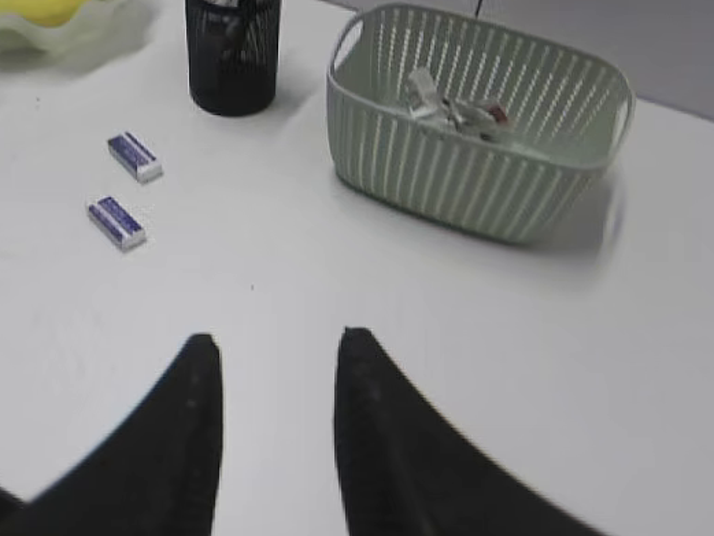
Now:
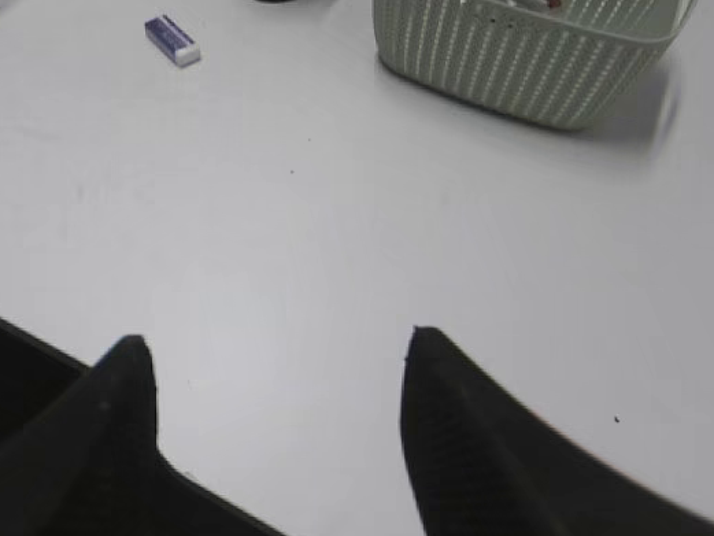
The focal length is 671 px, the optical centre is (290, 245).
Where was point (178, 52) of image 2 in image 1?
[140, 169]
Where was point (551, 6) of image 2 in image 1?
[498, 120]
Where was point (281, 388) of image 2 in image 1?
[237, 526]
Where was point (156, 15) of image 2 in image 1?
[119, 133]
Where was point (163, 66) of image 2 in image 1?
[126, 183]
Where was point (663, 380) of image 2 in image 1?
[620, 505]
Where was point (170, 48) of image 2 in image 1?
[132, 165]
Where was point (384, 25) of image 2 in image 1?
[339, 144]
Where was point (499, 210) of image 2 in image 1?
[454, 326]
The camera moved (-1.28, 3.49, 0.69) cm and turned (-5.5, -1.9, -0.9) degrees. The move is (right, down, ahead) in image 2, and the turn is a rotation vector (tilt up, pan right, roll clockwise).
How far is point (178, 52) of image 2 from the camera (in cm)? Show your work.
Same point in image 1: (140, 169)
Lens distortion: small
Corrected for the turn = (140, 169) rotated by (5.5, 1.9, 0.9) degrees = (163, 101)
Disparity in y = 101 - 52 = 49 px
Pixels from centre = 101 - 245 = -144 px
Depth = (focal length × move down - pixels from centre × move ahead) / disparity = (671 × 3.49 - (-144) × 0.69) / 49 = (2341.79 - (-99.36)) / 49 = 2441.15 / 49 = 49.8 cm
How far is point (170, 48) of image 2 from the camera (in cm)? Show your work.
Same point in image 1: (132, 165)
Lens distortion: small
Corrected for the turn = (132, 165) rotated by (5.5, 1.9, 0.9) degrees = (155, 97)
Disparity in y = 97 - 48 = 49 px
Pixels from centre = 97 - 245 = -148 px
Depth = (focal length × move down - pixels from centre × move ahead) / disparity = (671 × 3.49 - (-148) × 0.69) / 49 = (2341.79 - (-102.12)) / 49 = 2443.91 / 49 = 49.9 cm
